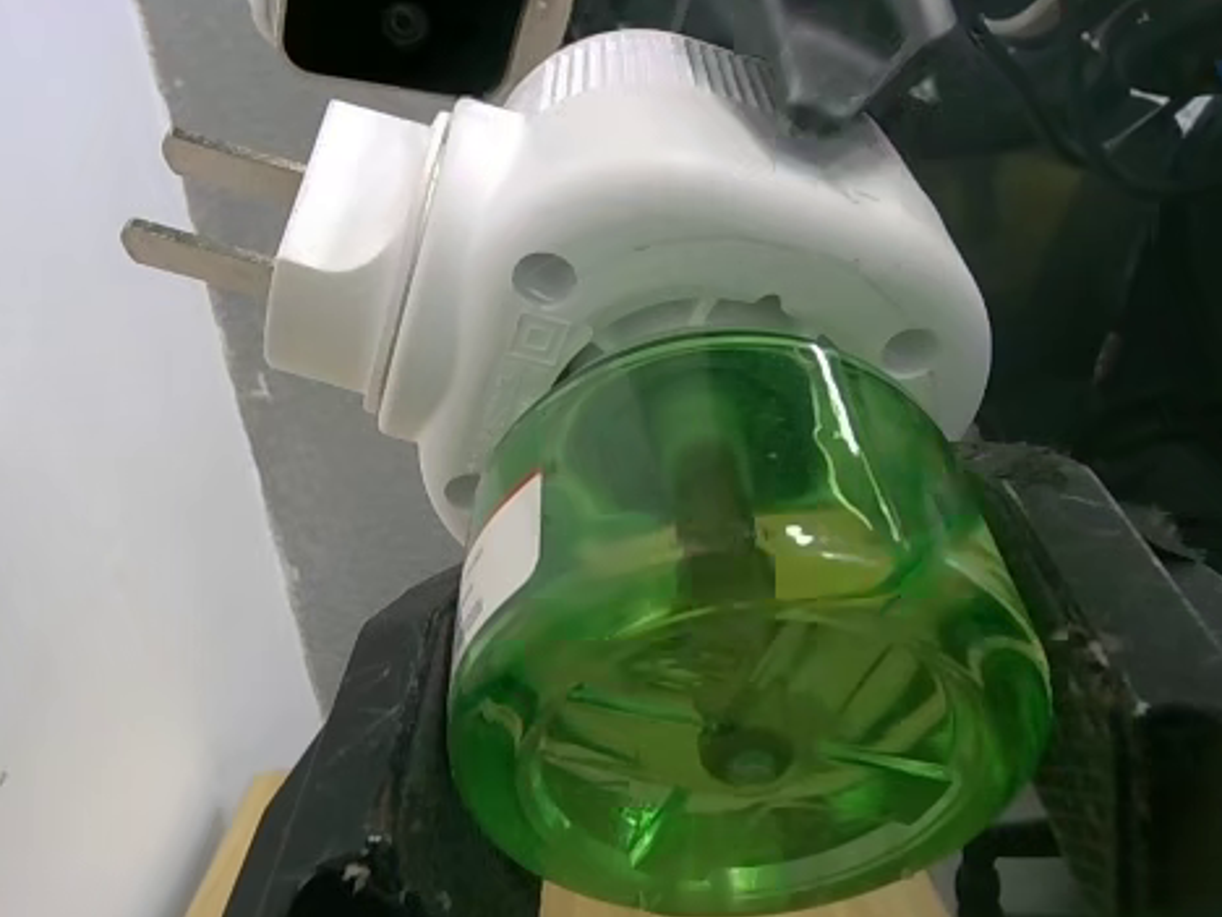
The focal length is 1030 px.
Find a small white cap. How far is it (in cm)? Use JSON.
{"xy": [345, 252], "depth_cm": 9.7}
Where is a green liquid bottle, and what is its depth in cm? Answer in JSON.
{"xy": [750, 683], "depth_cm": 7.2}
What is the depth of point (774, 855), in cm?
8.4
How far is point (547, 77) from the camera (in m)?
0.107
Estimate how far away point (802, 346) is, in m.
0.086
